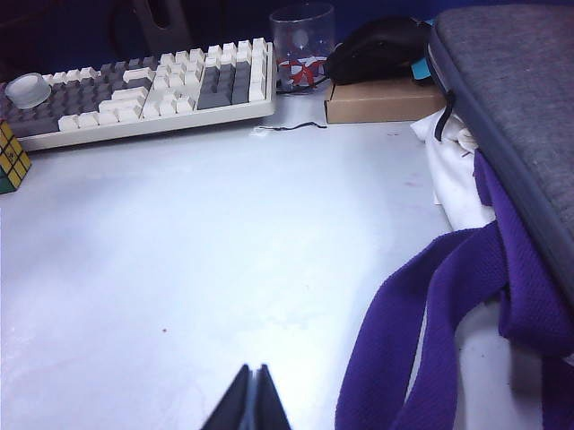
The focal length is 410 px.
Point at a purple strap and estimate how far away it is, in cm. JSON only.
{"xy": [469, 264], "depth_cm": 23.2}
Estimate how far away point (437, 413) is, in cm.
18.0
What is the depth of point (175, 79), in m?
0.497
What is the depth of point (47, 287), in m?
0.316
